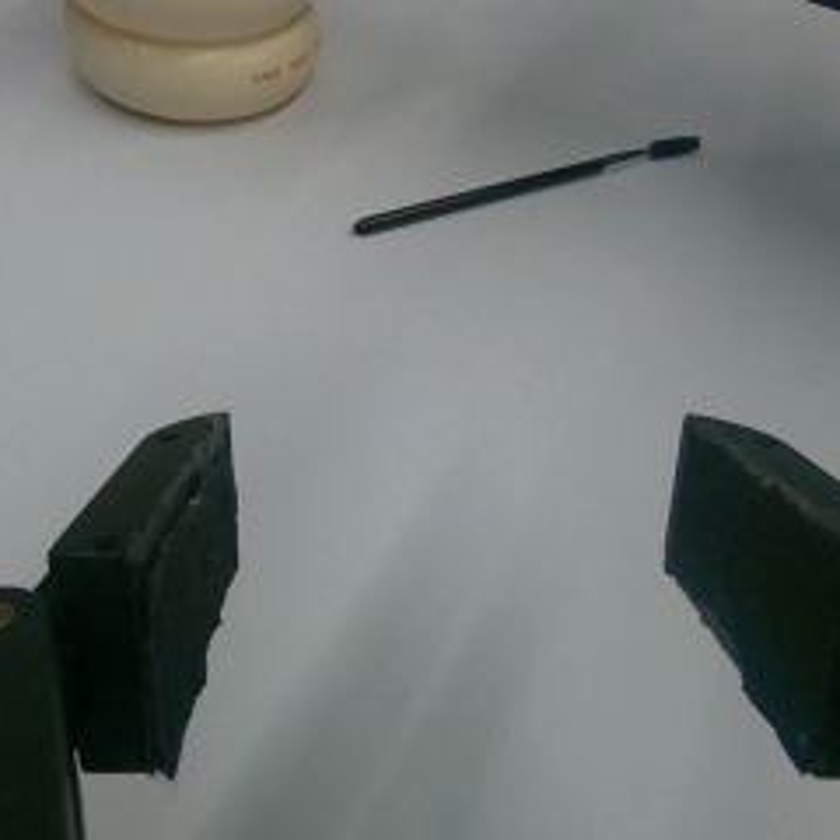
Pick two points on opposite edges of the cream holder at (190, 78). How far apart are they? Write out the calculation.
Physical size ≈ 9.1 cm
Edges: (75, 61), (313, 61)
Apparent size = 313 − 75 = 238 px
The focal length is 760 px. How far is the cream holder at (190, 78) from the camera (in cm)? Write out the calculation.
Depth = focal length × physical size / apparent size = 760 × 9.1 / 238 = 29.1 cm
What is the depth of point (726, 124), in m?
0.35
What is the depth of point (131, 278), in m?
0.25
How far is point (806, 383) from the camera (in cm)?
25.5
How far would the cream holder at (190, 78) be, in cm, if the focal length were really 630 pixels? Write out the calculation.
Depth = focal length × physical size / apparent size = 630 × 9.1 / 238 = 24.1 cm
